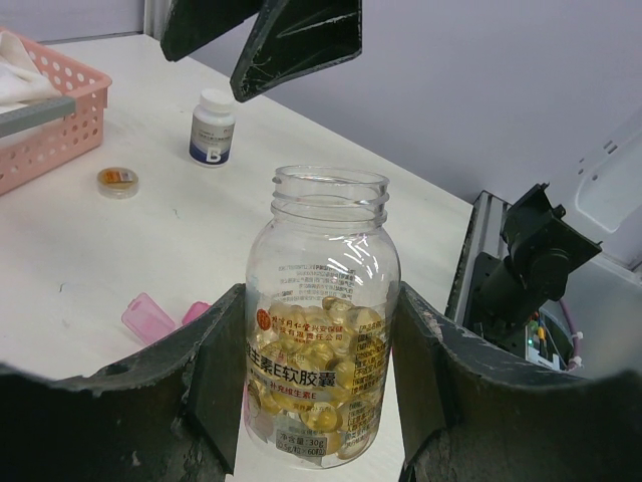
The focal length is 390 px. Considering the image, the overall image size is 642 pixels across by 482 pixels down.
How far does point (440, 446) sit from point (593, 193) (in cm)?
34.2

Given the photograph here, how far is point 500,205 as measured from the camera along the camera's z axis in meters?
0.69

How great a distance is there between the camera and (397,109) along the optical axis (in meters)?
0.70

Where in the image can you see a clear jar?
(323, 251)

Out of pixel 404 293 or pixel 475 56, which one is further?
pixel 475 56

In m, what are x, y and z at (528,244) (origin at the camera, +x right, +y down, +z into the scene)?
(0.193, 0.004, 0.374)

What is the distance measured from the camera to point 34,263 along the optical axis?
32.4cm

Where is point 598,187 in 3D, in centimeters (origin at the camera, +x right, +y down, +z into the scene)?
(23.5, -4.6, 33.6)

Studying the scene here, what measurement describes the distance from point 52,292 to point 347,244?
1.001ft

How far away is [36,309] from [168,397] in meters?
0.30

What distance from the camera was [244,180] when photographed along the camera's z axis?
504 millimetres

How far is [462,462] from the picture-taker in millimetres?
72

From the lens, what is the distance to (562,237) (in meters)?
0.36

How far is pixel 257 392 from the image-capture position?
12.1 centimetres

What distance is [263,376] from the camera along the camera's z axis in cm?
11.8

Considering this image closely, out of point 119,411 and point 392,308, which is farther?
point 392,308

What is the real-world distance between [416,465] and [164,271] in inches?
12.26

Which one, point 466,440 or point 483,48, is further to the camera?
point 483,48
